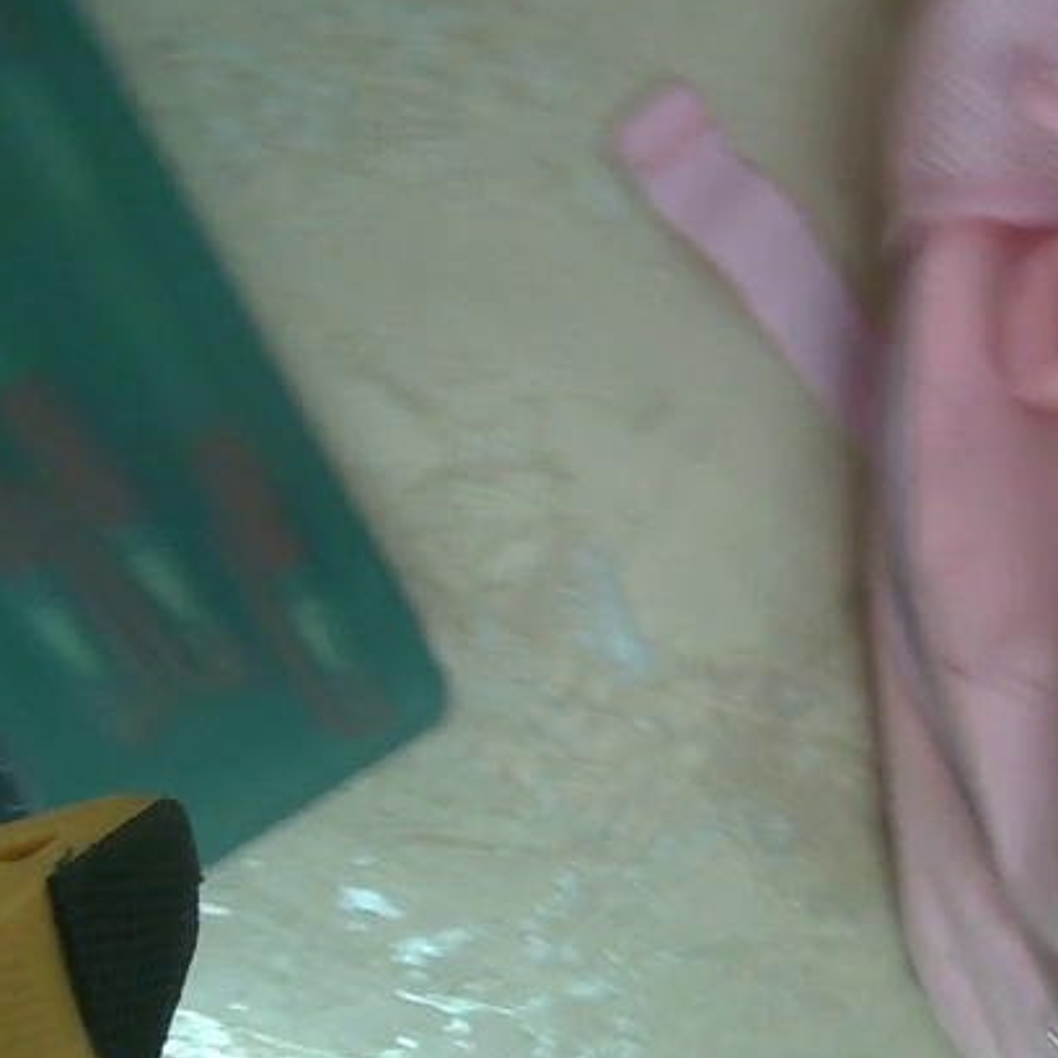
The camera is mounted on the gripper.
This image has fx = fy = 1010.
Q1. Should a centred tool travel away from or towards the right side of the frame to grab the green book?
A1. away from

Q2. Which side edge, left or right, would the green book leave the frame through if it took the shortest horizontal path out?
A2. left

